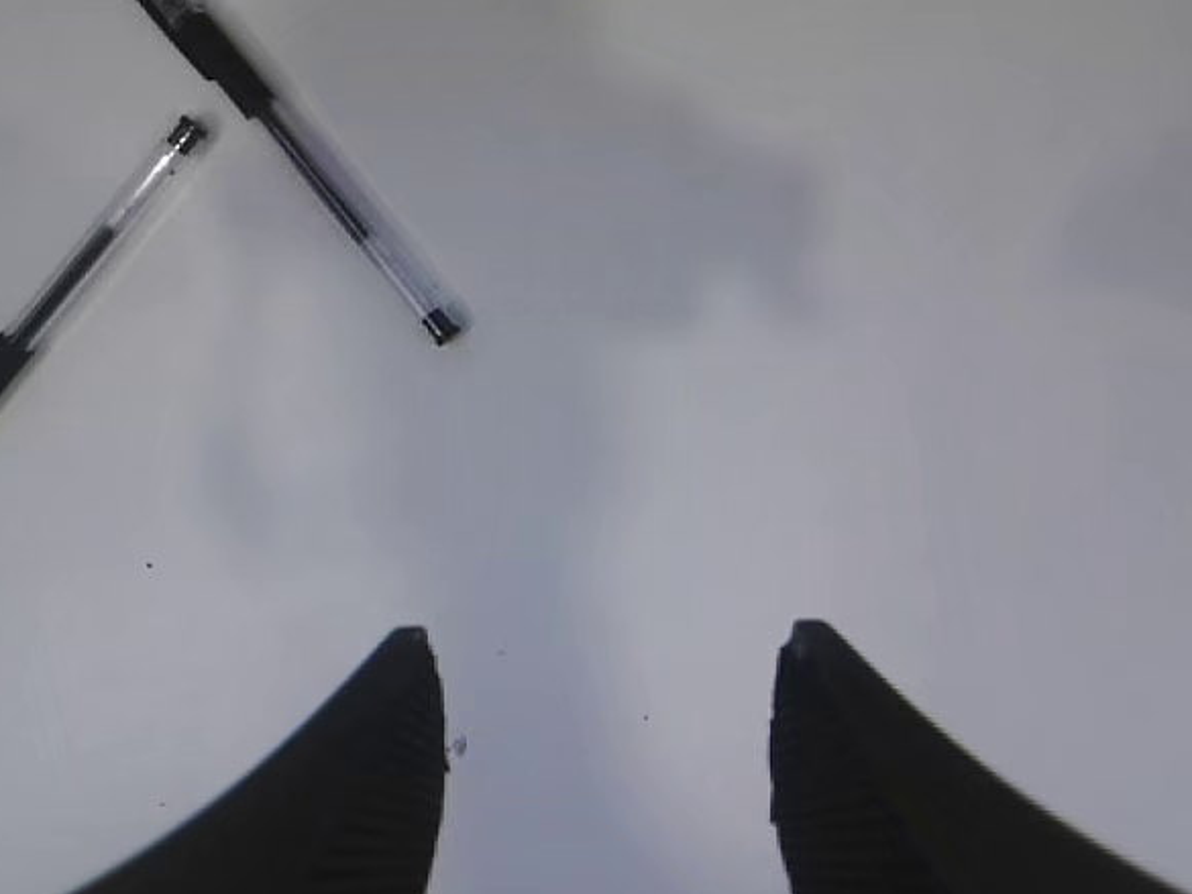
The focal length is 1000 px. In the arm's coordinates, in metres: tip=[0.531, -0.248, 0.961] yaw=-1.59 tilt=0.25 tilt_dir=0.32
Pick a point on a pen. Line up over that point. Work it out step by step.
Pen: at (382, 243)
Spot straight below the gripper: (639, 422)
Gap right in the image ≈ -0.074 m
Gap up in the image ≈ 0.051 m
Image right, in the arm's axes = (cos(yaw), sin(yaw)) = (cos(-1.59), sin(-1.59)) = (-0.019, -1.000)
Image up, in the arm's axes = (-sin(yaw), cos(yaw)) = (1.000, -0.019)
Move = gap right × image right + gap up × image up = -0.074 × (-0.019, -1.000) + 0.051 × (1.000, -0.019) = (0.052, 0.073) m
Target = tip + move = (0.531, -0.248) + (0.052, 0.073) = (0.583, -0.175) m
Length of the move = √(0.052² + 0.073²) = 0.090 m
Lined up to begin with (within 0.02 m)? 0.090 ≥ 0.02, so no
